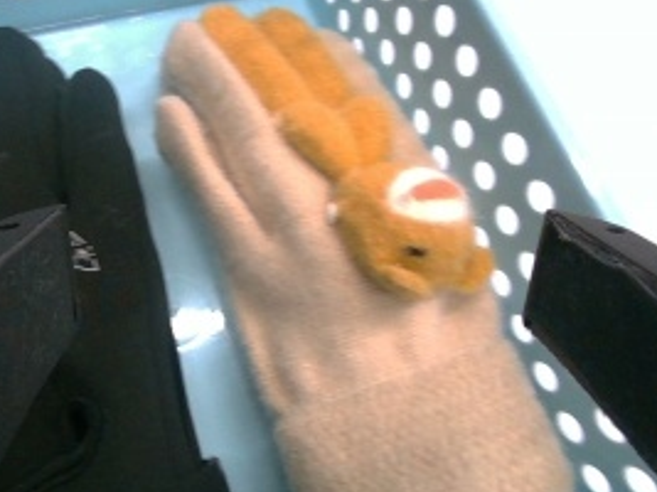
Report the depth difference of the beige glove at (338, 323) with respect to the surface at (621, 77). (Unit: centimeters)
-12.4 cm
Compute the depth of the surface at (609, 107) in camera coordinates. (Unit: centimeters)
26.3 cm
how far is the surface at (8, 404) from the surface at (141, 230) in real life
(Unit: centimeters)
10.0 cm
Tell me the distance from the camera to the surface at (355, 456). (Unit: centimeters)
14.0 cm
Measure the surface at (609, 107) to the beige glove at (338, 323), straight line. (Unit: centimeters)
19.2 cm
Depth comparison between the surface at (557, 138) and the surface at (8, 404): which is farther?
the surface at (557, 138)
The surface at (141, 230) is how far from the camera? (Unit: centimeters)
16.8 cm
